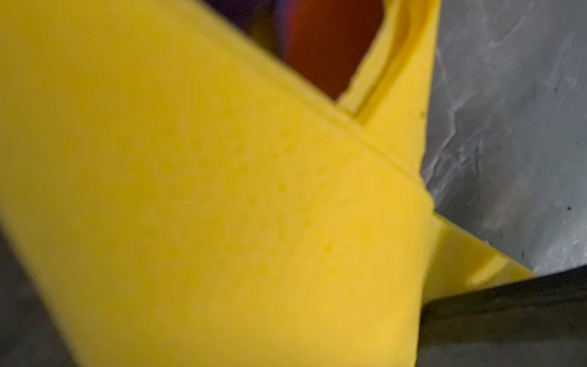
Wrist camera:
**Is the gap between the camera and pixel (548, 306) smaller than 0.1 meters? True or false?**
True.

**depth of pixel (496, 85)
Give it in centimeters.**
8.9 centimeters.

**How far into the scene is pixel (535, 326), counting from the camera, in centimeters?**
7.2 centimeters.

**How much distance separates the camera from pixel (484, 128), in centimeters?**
9.1 centimeters.

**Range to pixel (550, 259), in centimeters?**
13.3 centimeters.

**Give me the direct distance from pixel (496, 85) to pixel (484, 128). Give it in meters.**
0.009 meters.

